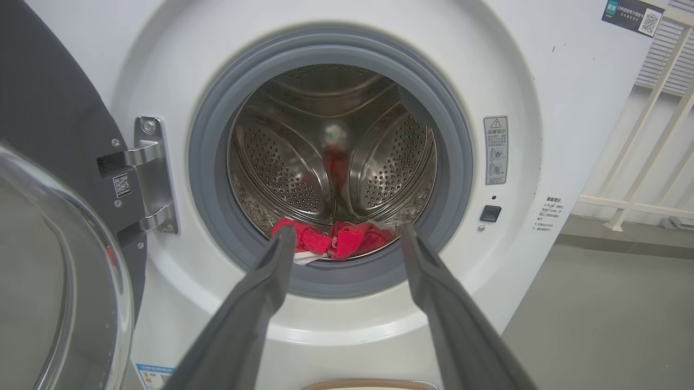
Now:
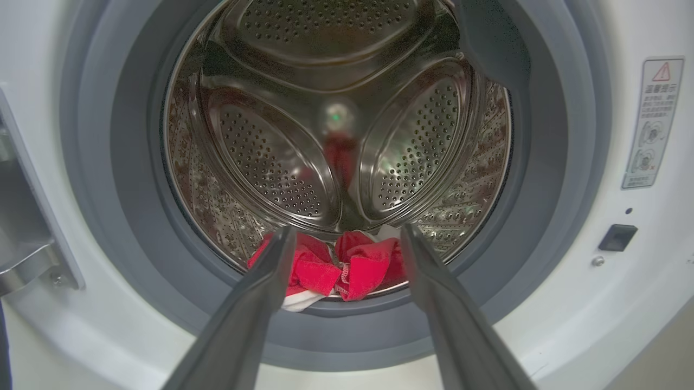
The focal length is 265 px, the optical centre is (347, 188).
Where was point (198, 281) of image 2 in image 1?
[244, 237]
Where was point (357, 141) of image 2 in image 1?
[348, 153]
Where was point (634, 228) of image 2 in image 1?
[499, 208]
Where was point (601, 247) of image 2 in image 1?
[481, 219]
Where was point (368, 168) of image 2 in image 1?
[357, 174]
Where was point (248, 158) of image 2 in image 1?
[263, 164]
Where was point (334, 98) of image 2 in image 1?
[331, 121]
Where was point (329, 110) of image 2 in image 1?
[327, 129]
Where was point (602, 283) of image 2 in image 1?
[488, 243]
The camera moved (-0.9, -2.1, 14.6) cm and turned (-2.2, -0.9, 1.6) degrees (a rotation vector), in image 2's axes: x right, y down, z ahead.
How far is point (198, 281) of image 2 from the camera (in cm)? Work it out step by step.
In image 1: (244, 237)
Lens distortion: small
Without the rotation = (244, 237) rotated by (2.2, 0.9, -1.6) degrees = (251, 229)
Shift in x = 251 - 198 = 53 px
Pixels from centre = 251 - 347 = -96 px
Depth = (focal length × move right - pixels from centre × move ahead) / shift = (265 × (-0.9) - (-96) × 14.6) / 53 = (-238.5 - (-1401.6)) / 53 = 1163.1 / 53 = 21.9 cm
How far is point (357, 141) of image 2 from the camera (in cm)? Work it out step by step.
In image 1: (348, 153)
Lens distortion: small
Without the rotation = (348, 153) rotated by (2.2, 0.9, -1.6) degrees = (351, 143)
Shift in x = 351 - 357 = -6 px, too small to triangulate
Depth by eye ≈ 49.4 cm
